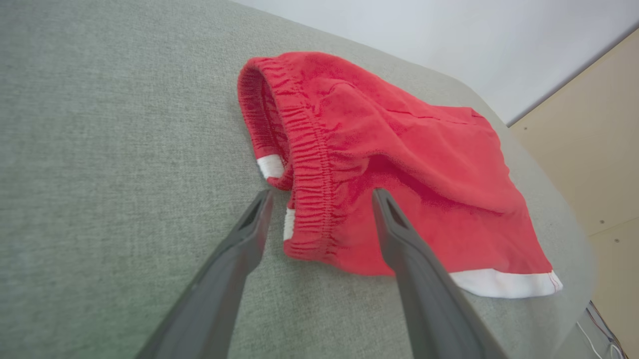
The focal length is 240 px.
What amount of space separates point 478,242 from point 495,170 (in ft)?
0.247

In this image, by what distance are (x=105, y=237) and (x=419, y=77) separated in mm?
480

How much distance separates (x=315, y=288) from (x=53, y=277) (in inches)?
4.44

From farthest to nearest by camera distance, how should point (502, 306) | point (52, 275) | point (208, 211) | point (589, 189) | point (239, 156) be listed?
point (589, 189)
point (502, 306)
point (239, 156)
point (208, 211)
point (52, 275)

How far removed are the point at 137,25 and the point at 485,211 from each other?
31.1 cm

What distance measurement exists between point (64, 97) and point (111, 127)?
0.096 feet

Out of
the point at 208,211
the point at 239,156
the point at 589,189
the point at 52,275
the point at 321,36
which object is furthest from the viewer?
the point at 589,189

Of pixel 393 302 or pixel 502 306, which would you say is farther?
pixel 502 306

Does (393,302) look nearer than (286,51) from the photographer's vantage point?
Yes

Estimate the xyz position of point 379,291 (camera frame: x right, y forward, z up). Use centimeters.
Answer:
(3.8, 15.4, -6.5)

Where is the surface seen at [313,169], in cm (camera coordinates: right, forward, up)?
(-0.3, 12.0, 1.0)

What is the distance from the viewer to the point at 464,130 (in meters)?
0.218

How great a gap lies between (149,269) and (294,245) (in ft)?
0.210

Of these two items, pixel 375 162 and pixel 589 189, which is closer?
pixel 375 162

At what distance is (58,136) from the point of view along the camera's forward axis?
4.29 inches

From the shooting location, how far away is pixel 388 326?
14.8 centimetres

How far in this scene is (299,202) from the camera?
0.386ft

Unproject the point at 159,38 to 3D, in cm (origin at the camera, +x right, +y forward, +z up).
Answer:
(-11.9, 17.4, 11.3)

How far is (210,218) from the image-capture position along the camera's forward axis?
0.124m

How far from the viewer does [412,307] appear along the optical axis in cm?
6.8

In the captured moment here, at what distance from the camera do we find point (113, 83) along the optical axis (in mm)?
136

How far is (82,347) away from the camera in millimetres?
82

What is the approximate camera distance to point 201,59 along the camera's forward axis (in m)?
0.181
